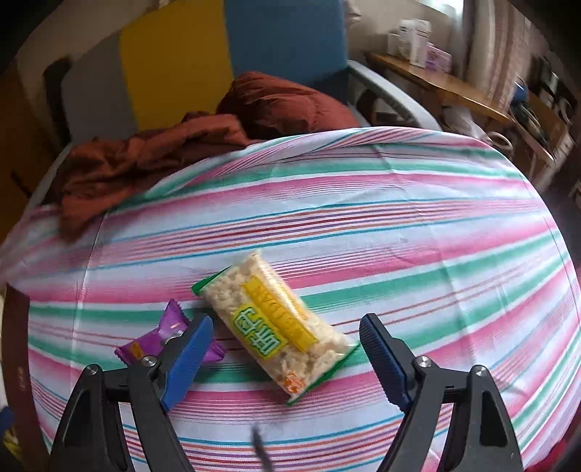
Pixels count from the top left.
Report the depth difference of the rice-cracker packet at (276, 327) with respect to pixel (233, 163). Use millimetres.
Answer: approximately -96 millimetres
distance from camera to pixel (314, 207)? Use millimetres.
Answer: approximately 198 millimetres
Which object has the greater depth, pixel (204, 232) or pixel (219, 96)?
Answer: pixel (219, 96)
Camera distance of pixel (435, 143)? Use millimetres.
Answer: approximately 239 millimetres
